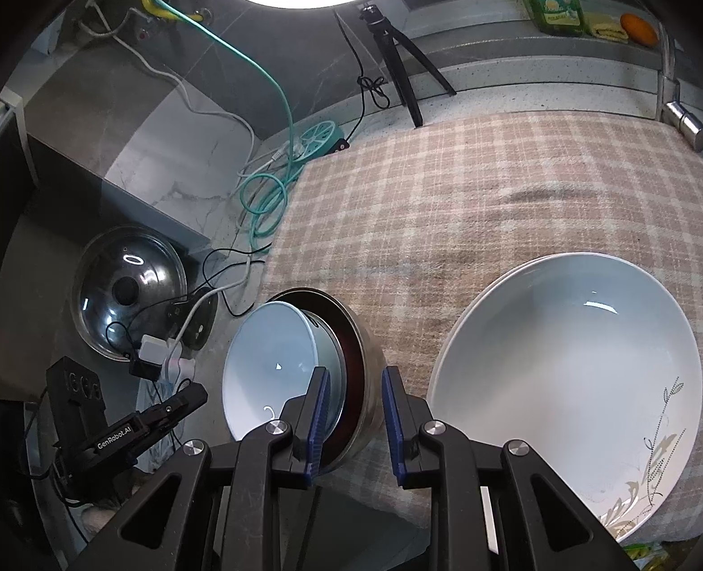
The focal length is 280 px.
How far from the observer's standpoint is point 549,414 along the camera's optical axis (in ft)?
0.42

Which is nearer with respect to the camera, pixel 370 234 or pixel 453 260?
pixel 453 260

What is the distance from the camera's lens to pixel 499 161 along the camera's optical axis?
0.771ft

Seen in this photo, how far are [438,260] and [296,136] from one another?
0.49m

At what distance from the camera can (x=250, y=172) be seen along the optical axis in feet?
1.91

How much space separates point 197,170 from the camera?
481mm

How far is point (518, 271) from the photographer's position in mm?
143

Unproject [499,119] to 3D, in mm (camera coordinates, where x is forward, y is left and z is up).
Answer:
(256, -176, 205)

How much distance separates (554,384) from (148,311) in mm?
676

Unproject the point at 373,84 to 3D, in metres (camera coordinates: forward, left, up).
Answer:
(0.350, -0.033, 0.315)

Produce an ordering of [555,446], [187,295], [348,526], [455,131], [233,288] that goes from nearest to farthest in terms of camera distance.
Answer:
[555,446] → [348,526] → [455,131] → [233,288] → [187,295]

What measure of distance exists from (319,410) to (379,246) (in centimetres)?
20.9

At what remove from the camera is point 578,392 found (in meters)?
0.12

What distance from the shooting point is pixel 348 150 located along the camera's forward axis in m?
0.39

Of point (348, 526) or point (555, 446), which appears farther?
point (348, 526)

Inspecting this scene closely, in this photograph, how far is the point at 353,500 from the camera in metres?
0.23

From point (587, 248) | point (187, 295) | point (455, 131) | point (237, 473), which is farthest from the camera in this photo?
point (187, 295)

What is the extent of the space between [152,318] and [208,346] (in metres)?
0.18

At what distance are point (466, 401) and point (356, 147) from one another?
1.207 ft

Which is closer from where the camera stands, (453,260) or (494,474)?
(494,474)

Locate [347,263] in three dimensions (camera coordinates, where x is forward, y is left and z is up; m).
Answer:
(0.292, 0.005, 0.023)

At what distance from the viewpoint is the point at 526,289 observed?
14.2 cm

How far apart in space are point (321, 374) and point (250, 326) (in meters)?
0.11
